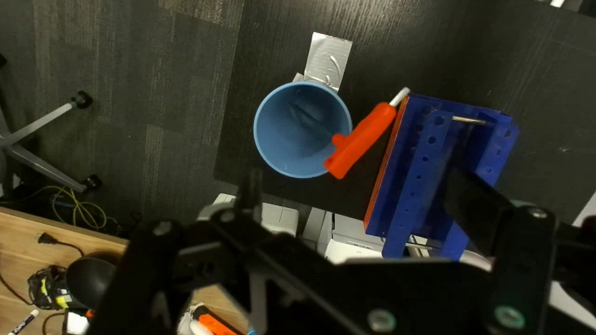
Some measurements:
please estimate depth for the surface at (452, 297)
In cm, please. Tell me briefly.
Measured from the camera, the surface at (452, 297) is 8.1cm away.
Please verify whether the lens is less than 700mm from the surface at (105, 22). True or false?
false
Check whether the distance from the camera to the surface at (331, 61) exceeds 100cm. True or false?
false
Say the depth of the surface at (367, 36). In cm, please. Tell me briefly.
The z-distance from the camera to the surface at (367, 36) is 42.6cm.
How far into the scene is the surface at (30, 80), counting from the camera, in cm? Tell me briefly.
Seen from the camera, the surface at (30, 80) lies at a depth of 138.4cm.
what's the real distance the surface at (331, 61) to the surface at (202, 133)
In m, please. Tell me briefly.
Taking depth into account, the surface at (331, 61) and the surface at (202, 133) are 1.028m apart.
